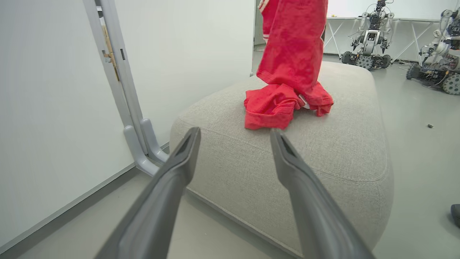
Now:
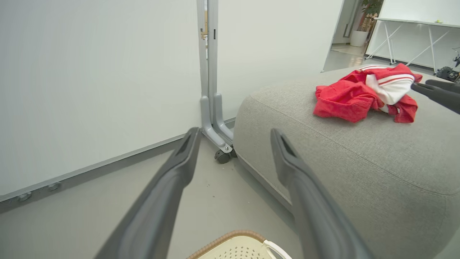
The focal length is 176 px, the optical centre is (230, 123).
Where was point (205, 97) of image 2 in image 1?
[129, 127]
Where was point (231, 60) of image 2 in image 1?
[152, 79]
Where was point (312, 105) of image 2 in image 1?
[243, 117]
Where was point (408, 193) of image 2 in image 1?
[346, 189]
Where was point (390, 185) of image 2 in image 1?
[329, 185]
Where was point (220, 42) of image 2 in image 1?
[130, 61]
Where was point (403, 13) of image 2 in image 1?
hidden
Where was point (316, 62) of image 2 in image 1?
[241, 66]
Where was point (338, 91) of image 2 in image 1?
[262, 100]
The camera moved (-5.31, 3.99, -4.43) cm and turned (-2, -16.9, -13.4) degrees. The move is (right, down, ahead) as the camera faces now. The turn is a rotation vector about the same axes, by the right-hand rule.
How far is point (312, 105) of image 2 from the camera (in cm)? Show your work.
Match in image 1: (243, 117)
Lens distortion: small
With the camera's turn undone = (243, 117) rotated by (2, 16.9, 13.4) degrees = (299, 120)
Shift in y = 120 - 105 = 15 px
Pixels from centre = 120 - 123 = -3 px
Depth = (focal length * move down - pixels from centre * move ahead) / shift = (176 * 3.99 - (-3) * (-4.43)) / 15 = (702.24 - 13.29) / 15 = 688.95 / 15 = 45.9 cm
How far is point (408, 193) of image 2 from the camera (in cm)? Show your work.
Match in image 1: (346, 189)
Lens distortion: too large to triangulate
Depth: about 28.0 cm
